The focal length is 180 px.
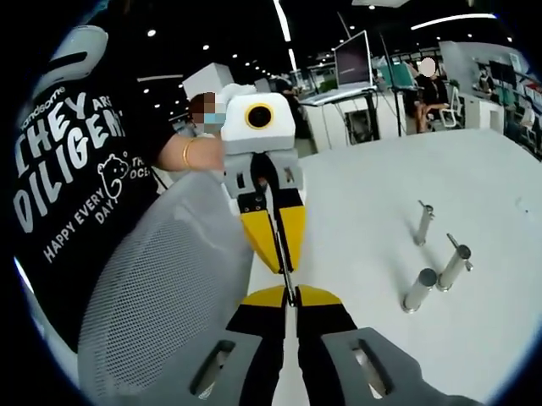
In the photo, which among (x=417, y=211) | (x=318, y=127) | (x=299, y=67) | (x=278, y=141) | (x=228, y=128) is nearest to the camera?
(x=228, y=128)

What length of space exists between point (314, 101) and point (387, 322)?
64.6 centimetres

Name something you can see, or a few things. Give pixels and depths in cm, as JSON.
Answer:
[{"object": "cotter pin", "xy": [286, 269], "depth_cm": 11.5}]

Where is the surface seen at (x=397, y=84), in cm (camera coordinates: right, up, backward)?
(107.4, 114.2, -111.6)

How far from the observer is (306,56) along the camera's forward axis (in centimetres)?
331.7

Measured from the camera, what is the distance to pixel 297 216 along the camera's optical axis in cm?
13.6

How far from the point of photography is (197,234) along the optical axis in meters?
0.261

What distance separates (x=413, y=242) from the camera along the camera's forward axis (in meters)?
0.201

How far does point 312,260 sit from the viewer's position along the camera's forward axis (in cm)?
24.5

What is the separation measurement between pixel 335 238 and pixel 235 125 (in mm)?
208

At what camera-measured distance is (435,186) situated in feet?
0.857

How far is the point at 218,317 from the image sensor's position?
21.8cm

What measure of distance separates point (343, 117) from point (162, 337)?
2087mm

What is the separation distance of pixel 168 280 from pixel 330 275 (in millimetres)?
213

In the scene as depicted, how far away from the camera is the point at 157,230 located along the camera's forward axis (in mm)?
201

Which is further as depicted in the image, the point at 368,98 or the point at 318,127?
the point at 318,127

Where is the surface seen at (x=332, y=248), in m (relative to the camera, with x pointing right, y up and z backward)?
(0.072, -0.062, -0.249)

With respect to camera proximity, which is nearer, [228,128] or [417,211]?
[228,128]
